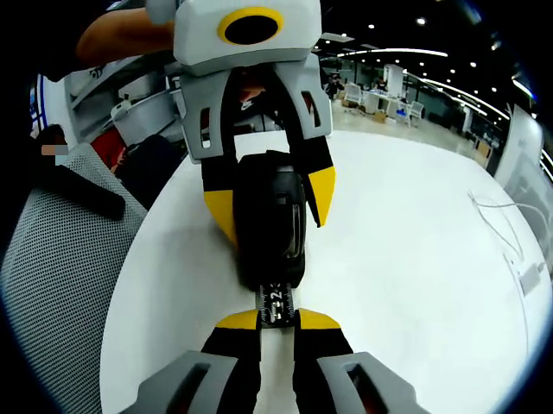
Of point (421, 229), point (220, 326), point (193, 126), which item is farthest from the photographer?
point (421, 229)

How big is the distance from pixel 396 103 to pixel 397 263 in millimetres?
4625

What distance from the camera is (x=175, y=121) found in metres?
1.047

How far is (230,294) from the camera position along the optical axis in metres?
0.142

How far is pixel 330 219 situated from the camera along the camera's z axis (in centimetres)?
19.6

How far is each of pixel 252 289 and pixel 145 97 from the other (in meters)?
1.186

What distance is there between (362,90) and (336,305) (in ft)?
16.023

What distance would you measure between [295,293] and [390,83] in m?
5.541

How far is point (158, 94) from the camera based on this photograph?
75.8 centimetres

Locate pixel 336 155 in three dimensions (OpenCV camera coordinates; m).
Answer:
(0.109, -0.119, 0.317)

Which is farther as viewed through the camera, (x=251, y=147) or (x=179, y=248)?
(x=251, y=147)

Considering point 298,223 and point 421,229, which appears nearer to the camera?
point 298,223

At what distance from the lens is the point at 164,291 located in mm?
140

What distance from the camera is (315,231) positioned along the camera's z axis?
18.6 centimetres

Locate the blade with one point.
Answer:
(276, 302)

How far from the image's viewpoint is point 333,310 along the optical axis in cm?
12.6

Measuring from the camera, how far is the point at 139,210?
23.1 centimetres

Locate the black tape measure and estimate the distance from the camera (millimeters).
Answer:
(271, 216), 102 millimeters

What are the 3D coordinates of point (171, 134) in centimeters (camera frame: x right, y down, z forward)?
(-62.5, -49.7, 85.1)
